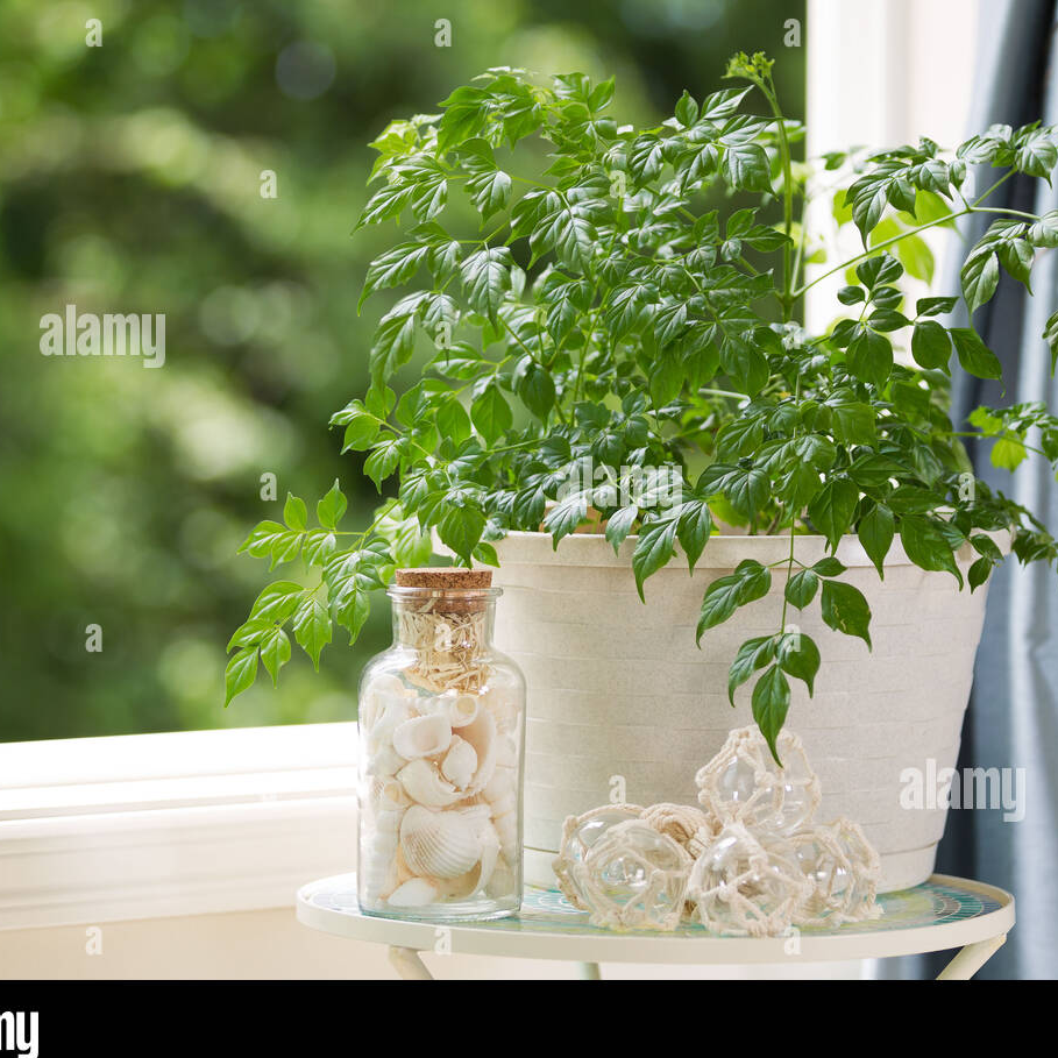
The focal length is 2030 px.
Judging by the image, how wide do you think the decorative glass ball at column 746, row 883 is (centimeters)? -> It measures about 5.3 centimetres.
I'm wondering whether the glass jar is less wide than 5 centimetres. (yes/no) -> No
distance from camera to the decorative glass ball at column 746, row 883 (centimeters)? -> 93.1 centimetres.
